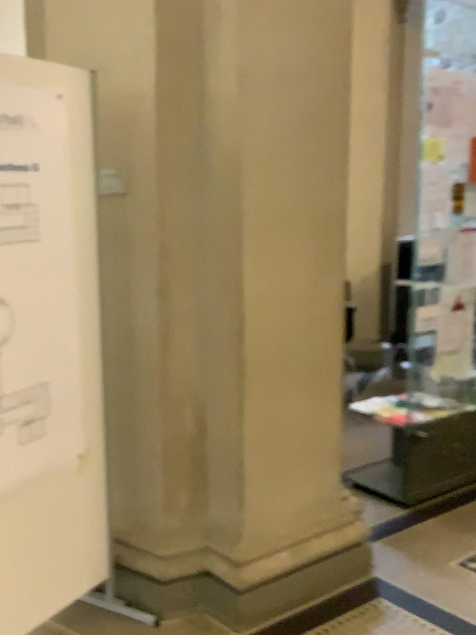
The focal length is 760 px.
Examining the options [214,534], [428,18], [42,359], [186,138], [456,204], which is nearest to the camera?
[42,359]

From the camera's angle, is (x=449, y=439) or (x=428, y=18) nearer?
(x=428, y=18)

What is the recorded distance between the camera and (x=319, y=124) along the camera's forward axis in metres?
2.75

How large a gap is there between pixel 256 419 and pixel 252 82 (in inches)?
45.7

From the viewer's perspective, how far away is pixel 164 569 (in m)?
2.80

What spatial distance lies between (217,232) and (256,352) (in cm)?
44

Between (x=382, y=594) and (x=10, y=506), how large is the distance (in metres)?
1.49

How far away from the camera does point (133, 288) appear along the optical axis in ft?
8.84

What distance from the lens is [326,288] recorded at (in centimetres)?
285

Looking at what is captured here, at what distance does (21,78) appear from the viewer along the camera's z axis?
2.24 meters

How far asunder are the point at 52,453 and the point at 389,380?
8.26ft

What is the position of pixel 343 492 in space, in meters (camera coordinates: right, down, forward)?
(0.45, 0.74, 3.19)

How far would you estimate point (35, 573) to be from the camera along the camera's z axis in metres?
2.43

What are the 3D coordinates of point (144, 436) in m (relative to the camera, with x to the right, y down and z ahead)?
(-0.35, 0.44, 2.80)

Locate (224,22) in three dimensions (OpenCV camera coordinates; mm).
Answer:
(-44, -961, 2498)

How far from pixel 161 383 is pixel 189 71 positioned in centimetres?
110

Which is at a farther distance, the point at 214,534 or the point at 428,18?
the point at 428,18

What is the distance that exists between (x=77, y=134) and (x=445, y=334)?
7.31ft

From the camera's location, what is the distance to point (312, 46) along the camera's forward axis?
2691 mm

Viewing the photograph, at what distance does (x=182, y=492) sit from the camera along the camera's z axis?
284 centimetres

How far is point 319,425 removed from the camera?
2.95 m

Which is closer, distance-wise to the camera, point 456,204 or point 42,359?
point 42,359

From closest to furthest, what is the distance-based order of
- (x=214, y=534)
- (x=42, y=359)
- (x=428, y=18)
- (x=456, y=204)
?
(x=42, y=359), (x=214, y=534), (x=428, y=18), (x=456, y=204)
